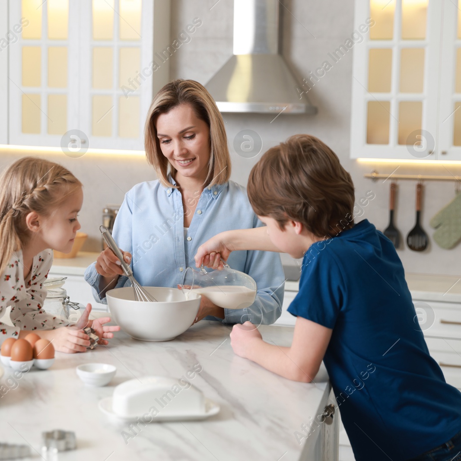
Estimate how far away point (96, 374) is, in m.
1.062
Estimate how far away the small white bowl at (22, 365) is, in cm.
111.4
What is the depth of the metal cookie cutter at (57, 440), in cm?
81.8
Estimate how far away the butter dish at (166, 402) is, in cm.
92.1
